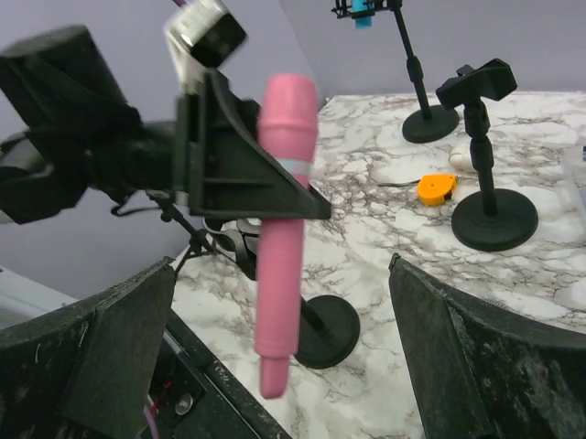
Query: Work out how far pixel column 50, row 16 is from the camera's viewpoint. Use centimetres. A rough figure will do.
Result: 62 centimetres
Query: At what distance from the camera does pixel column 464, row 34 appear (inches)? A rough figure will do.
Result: 27 inches
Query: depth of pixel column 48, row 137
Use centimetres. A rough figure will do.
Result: 27 centimetres
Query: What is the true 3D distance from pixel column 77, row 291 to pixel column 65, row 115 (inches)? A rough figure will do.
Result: 25 inches
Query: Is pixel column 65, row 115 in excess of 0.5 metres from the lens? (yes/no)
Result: no
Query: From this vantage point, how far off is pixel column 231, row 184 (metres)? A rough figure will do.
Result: 0.24 metres
